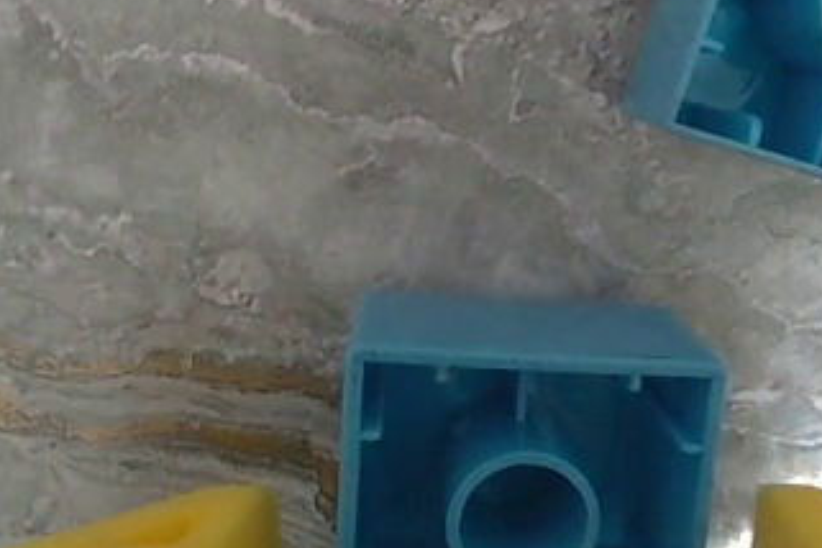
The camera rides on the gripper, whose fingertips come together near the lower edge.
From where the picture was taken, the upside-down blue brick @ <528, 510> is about 9 centimeters away.
